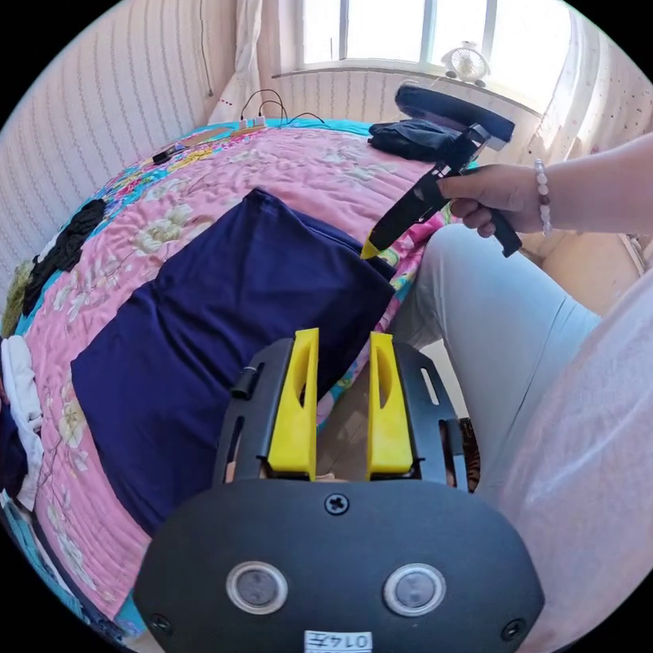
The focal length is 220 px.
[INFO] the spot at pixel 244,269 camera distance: 28.8 centimetres
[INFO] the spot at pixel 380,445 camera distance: 6.4 centimetres
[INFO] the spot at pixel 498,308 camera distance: 21.0 centimetres
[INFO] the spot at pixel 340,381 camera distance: 28.9 centimetres
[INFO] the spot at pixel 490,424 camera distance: 19.2 centimetres
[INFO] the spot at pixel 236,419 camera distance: 7.4 centimetres
